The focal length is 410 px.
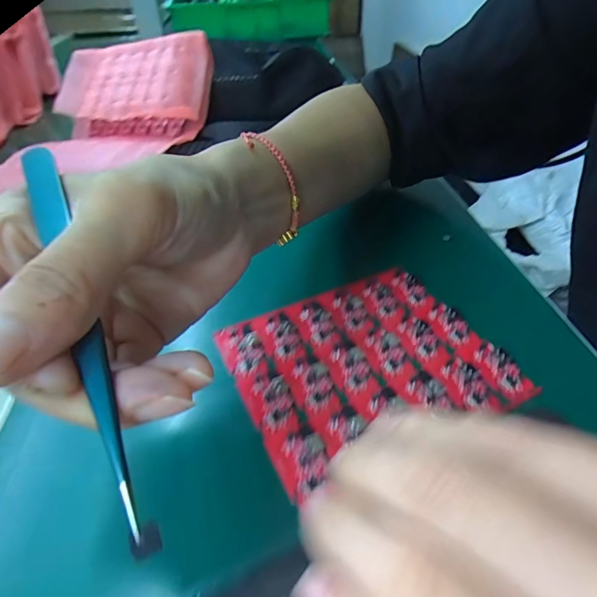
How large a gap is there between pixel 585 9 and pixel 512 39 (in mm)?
33

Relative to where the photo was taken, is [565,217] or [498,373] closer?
[498,373]

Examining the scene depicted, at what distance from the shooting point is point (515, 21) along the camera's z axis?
0.714ft

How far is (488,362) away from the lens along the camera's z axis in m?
0.213

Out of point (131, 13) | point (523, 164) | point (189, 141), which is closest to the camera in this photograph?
point (523, 164)

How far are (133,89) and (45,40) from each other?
0.311m

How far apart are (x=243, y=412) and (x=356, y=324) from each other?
8.3 cm

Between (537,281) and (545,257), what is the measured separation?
0.043 metres

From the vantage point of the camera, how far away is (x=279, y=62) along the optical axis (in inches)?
19.54

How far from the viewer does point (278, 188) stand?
203 mm

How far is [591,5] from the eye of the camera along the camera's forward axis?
20.0cm

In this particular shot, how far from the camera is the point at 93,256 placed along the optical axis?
4.21 inches

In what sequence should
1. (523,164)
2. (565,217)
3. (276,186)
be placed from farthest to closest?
(565,217) → (523,164) → (276,186)

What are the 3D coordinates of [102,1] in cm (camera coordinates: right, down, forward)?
(-46.9, -71.0, 97.6)

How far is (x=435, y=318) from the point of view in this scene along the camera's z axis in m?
0.241

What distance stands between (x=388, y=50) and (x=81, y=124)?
2135 millimetres

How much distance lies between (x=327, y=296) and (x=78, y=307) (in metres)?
0.168

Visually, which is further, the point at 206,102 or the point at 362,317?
the point at 206,102

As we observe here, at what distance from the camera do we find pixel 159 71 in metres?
0.460

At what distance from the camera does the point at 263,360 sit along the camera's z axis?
0.219 m

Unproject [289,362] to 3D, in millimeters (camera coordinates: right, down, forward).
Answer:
(-5, 34, 218)

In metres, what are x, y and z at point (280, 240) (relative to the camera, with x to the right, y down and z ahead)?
(-0.010, -0.032, 0.224)
